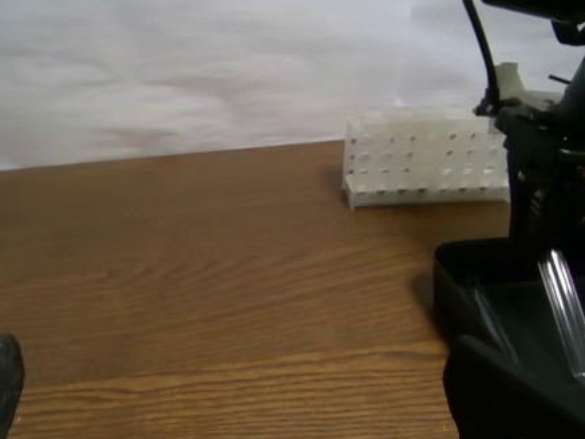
Report fingertip-to-rack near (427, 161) range. [inches] Leave out the unit. 17.0
Tell me the sideways offset of the tray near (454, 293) relative to the end effector. [inches] Leave out the unit. Positive means right. 5.7
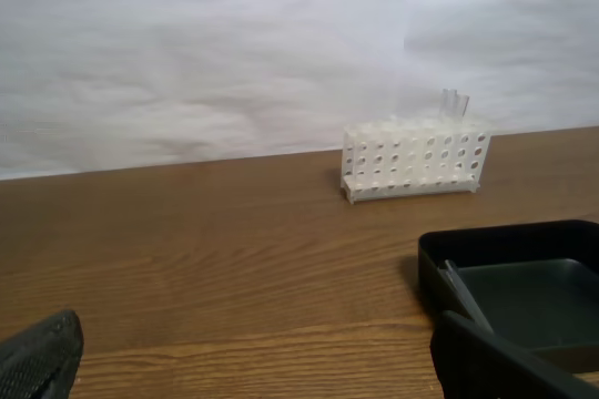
Report fingertip-to-tray near (572, 241) range. [inches] Leave out the unit. 15.8
Tell me the sideways offset of the rack near (416, 159) relative to the end effector. [inches] Leave out the unit. Positive means right. 7.3
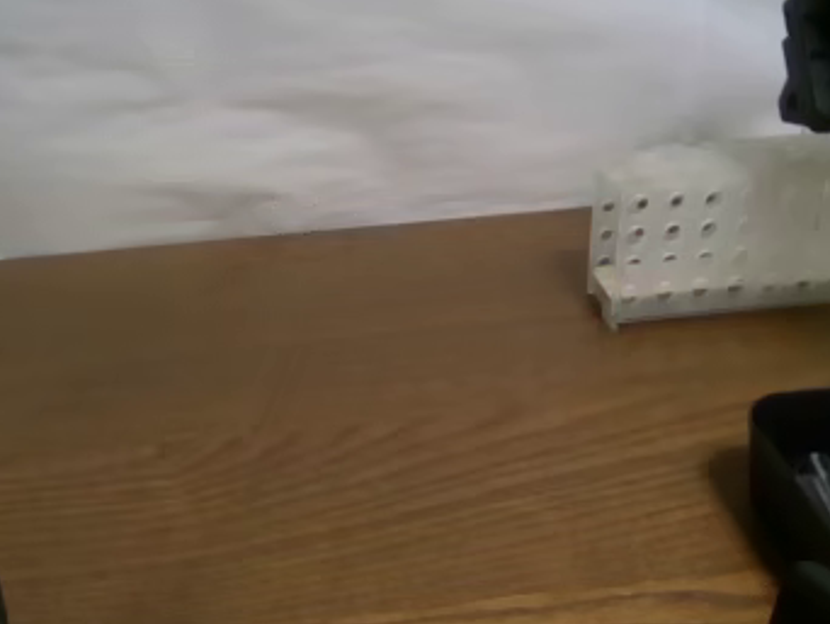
Report fingertip-to-rack near (755, 229) range. [inches] Leave out the unit. 17.1
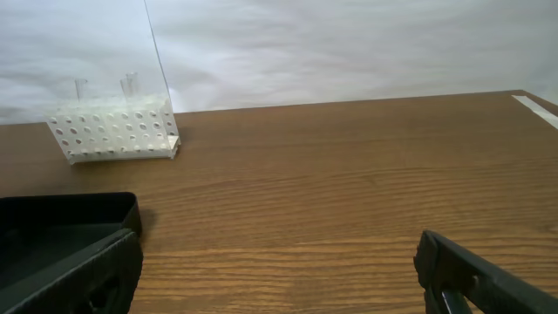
Report fingertip-to-rack near (114, 131) range. [inches] Leave out the unit. 17.3
